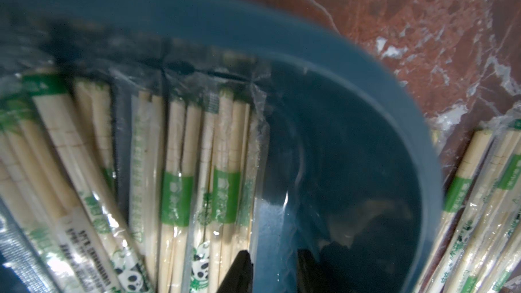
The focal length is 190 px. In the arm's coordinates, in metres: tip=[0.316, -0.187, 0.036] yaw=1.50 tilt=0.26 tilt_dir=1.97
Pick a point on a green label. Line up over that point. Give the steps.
Green label: pixel (459, 186)
Spot straight below the gripper: (267, 233)
Error right in the image: about 0.140 m
Error up in the image: about 0.010 m
Image right, in the arm's axes = (cos(yaw), sin(yaw)) = (cos(1.50), sin(1.50)) = (0.071, 0.997)
Image up, in the arm's axes = (-sin(yaw), cos(yaw)) = (-0.997, 0.071)
Move = error right * image right + error up * image up = 0.140 * (0.071, 0.997) + 0.010 * (-0.997, 0.071) = (0.000, 0.140) m
Target = tip + move = (0.316, -0.187) + (0.000, 0.140) = (0.316, -0.047) m
Length of the move = sqrt(0.000^2 + 0.140^2) = 0.140 m
Lined up already (within 0.02 m)? 0.140 >= 0.02, so no
